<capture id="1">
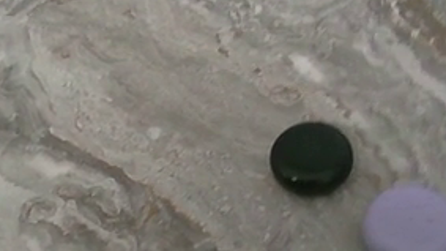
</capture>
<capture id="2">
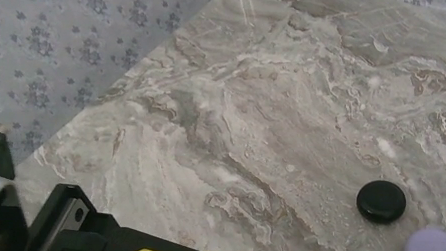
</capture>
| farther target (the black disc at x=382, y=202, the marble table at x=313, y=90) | marble table |
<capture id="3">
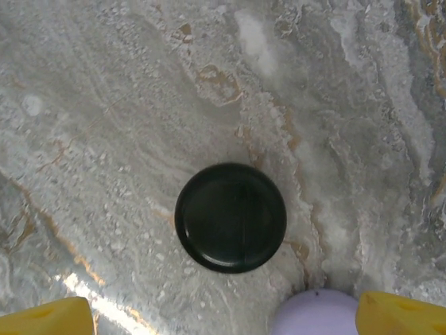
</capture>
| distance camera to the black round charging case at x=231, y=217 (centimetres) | 13.0 |
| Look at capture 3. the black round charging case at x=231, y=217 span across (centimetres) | 4.8 |
